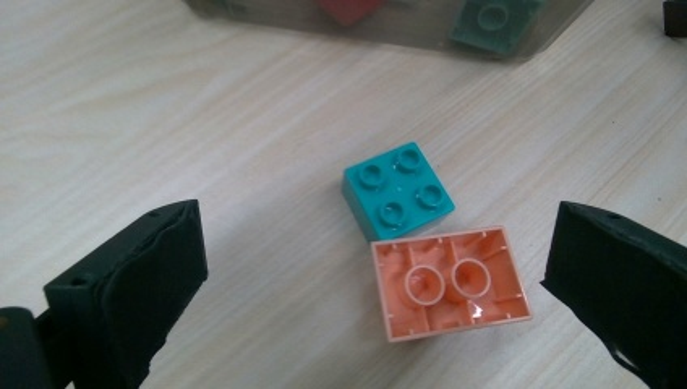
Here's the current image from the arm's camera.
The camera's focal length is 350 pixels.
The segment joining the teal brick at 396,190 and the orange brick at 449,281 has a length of 1.5 inches.
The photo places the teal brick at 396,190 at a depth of 5.2 inches.
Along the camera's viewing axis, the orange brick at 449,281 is 4.6 inches out.
